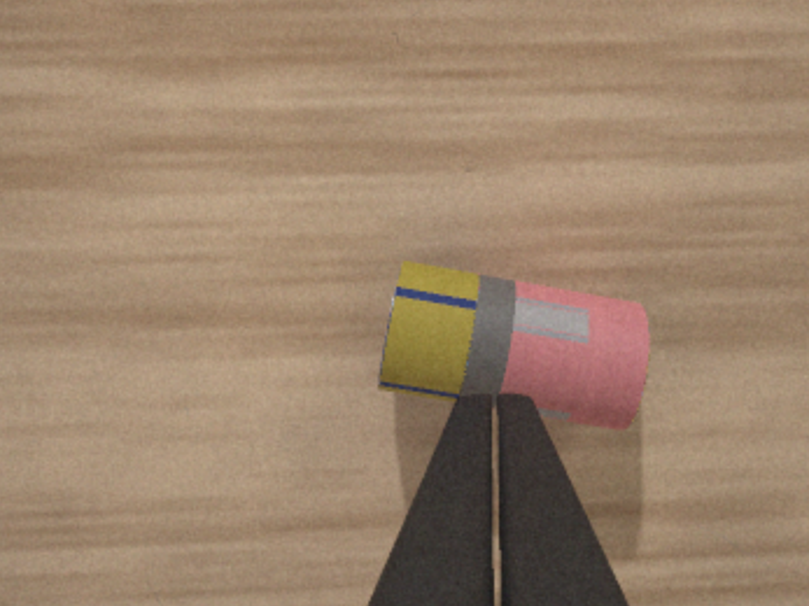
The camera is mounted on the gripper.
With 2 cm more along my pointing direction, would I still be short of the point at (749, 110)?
yes
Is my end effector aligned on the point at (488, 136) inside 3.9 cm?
yes
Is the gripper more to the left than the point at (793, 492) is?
yes
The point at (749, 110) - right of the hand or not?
yes
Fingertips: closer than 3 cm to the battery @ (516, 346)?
yes
